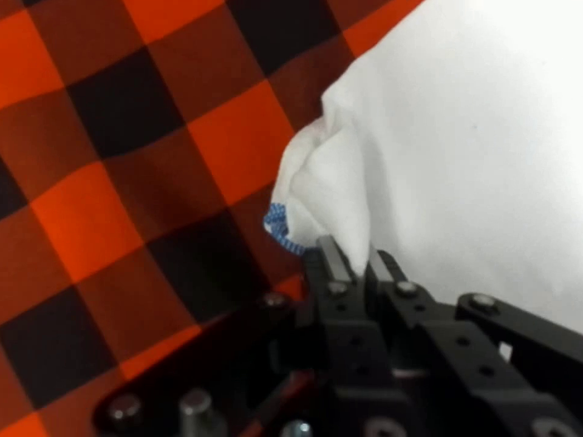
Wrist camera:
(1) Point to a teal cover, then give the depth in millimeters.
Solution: I can't tell, because I don't see any teal cover.
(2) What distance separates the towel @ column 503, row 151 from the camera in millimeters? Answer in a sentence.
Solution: The depth is 197 mm.
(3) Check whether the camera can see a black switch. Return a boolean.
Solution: false
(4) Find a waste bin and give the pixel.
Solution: I can't find the waste bin in this picture.
